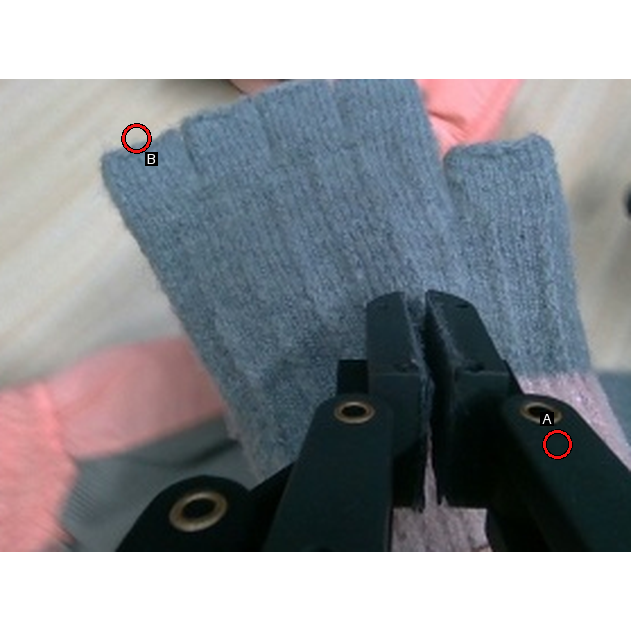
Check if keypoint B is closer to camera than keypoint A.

No.

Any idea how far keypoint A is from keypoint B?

About 285 millimetres.

